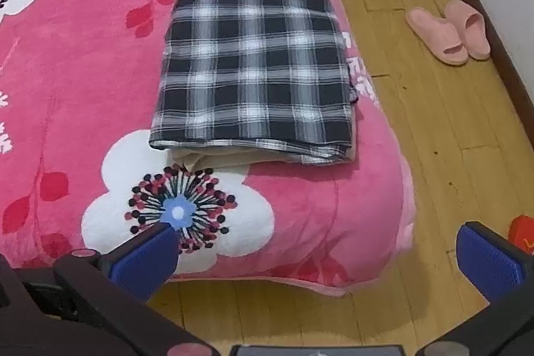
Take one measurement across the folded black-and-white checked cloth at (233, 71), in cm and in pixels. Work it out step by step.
Actual size ≈ 24.4 cm
Edge pixels: (162, 65), (352, 82)
Apparent size = sqrt((352 - 162)^2 + (82 - 65)^2) = 191 px
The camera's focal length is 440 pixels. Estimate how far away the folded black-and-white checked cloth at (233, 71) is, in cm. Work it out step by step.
Depth = focal length * actual size / apparent size = 440 * 24.4 / 191 = 56.2 cm
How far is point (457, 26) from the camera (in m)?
1.315
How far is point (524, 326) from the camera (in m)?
0.064
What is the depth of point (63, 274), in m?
0.077
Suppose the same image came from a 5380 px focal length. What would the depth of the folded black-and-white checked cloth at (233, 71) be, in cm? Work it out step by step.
Depth = focal length * actual size / apparent size = 5380 * 24.4 / 191 = 687.3 cm
